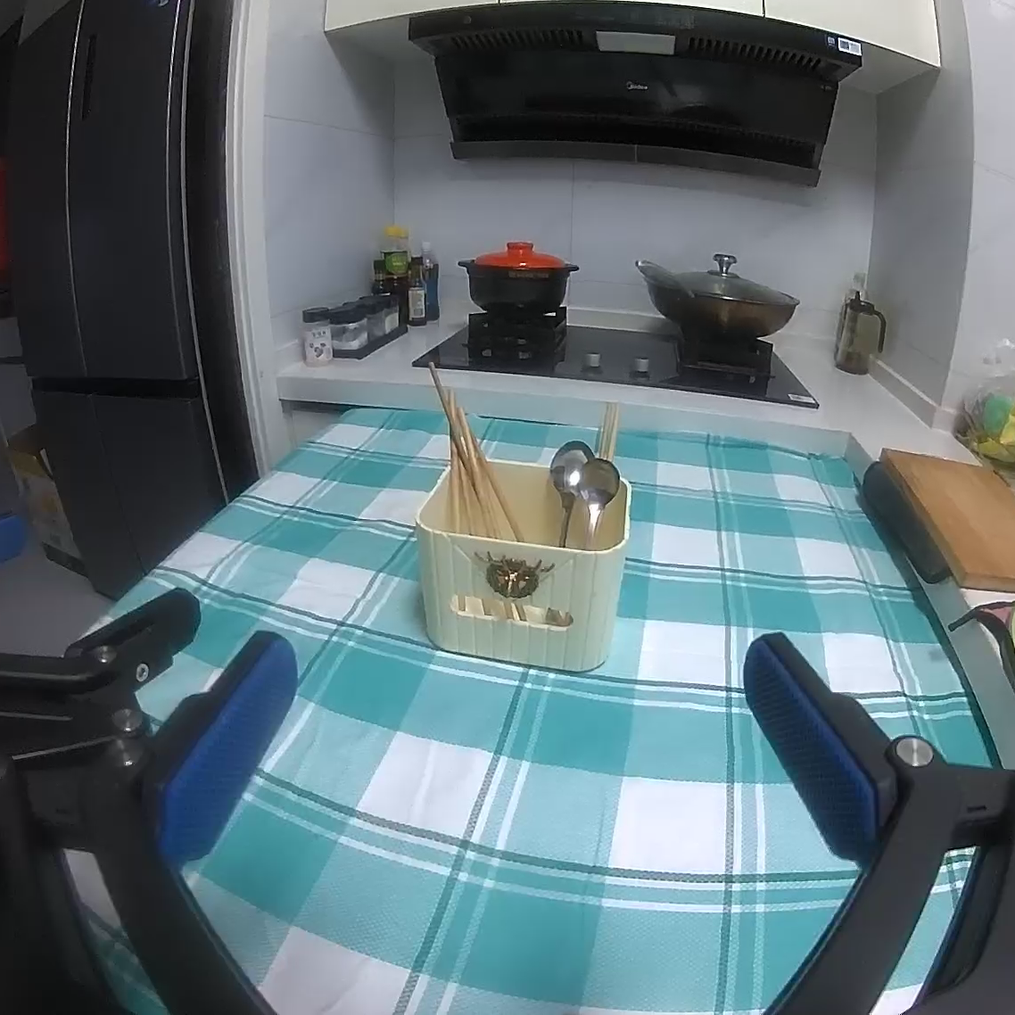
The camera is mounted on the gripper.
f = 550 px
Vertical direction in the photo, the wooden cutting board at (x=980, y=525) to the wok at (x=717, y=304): up.
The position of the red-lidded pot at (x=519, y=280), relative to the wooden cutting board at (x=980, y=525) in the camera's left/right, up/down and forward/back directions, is 53.2 centimeters left, 43.4 centimeters up and 55.6 centimeters forward.
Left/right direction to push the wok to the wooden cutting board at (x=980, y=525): right.
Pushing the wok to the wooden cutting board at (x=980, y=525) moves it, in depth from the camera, closer
